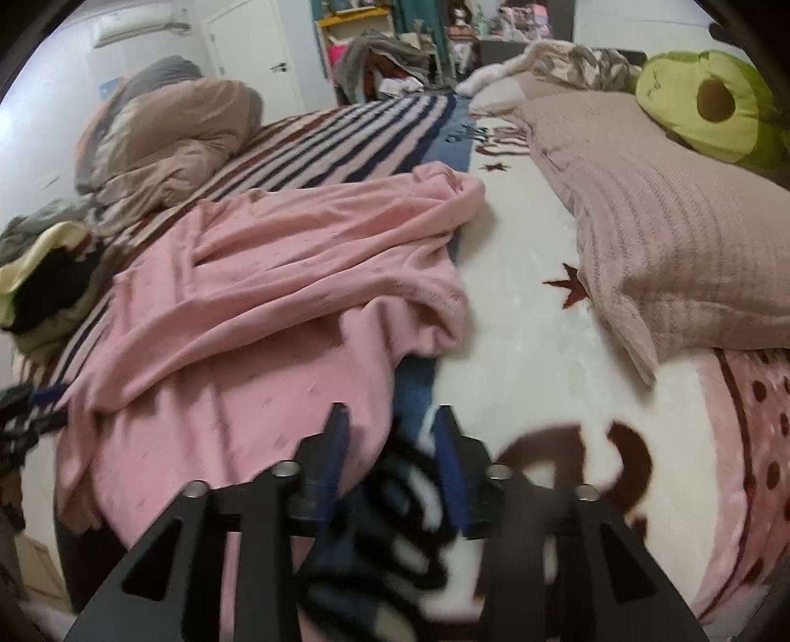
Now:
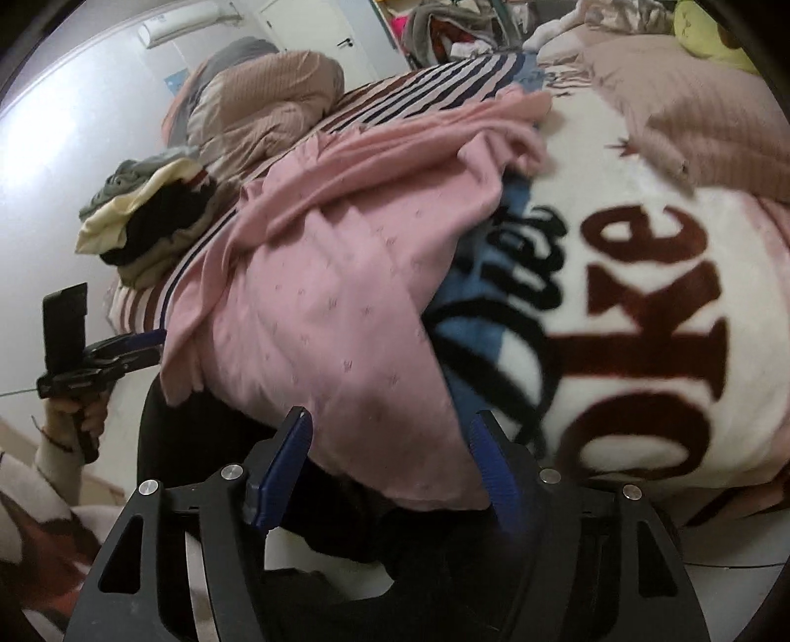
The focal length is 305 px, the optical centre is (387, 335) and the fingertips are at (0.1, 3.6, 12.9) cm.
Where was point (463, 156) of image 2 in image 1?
[348, 338]
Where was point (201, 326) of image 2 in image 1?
[84, 476]
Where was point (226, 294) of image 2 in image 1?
[99, 451]
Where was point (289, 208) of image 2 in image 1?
[143, 373]
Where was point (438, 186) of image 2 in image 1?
[314, 363]
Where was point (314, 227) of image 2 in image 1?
[166, 417]
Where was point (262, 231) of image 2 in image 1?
[117, 399]
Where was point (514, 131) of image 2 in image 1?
[424, 290]
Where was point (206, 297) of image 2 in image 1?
[81, 451]
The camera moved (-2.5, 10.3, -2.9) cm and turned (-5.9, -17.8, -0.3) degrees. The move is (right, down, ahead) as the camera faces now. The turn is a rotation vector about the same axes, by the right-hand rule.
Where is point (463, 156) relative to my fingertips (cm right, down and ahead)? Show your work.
Match in image 1: (348, 338)
Lens distortion: too large to triangulate
Depth by eye: about 16.9 cm
Right of the camera: about 4.9 cm
Down from the camera: about -11.6 cm
Offset = (right, down, depth) - fingertips = (4.9, -11.6, 16.9) - (0.1, 3.6, 12.9) = (4.8, -15.2, 4.0) cm
Is that point where the fingertips would close? no
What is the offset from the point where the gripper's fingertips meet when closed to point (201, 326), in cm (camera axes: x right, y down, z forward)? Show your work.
Match in image 1: (84, 476)
Lens distortion: too large to triangulate
Depth by eye: about 23.8 cm
Right of the camera: about -16.9 cm
Down from the camera: about -0.8 cm
Offset = (right, down, depth) - fingertips = (-16.9, -0.8, 23.8) - (0.1, 3.6, 12.9) = (-17.0, -4.4, 10.9) cm
Is that point where the fingertips would close? no
